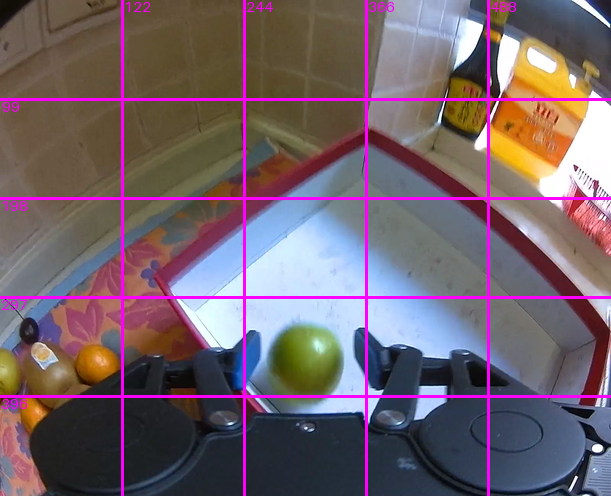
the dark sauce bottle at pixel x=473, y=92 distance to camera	33.0 centimeters
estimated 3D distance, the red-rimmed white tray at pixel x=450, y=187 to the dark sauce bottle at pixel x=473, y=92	27.6 centimeters
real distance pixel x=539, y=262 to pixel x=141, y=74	42.4 centimeters
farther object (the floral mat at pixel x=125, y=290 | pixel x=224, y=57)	Pixel x=224, y=57
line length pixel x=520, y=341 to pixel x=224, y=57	45.7 centimeters
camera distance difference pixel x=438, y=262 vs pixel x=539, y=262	6.4 centimeters
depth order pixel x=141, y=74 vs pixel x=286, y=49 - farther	Pixel x=286, y=49
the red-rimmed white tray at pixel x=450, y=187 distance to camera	21.4 centimeters
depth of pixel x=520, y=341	20.4 centimeters
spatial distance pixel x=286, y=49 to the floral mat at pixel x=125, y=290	30.4 centimeters
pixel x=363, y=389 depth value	19.3 centimeters
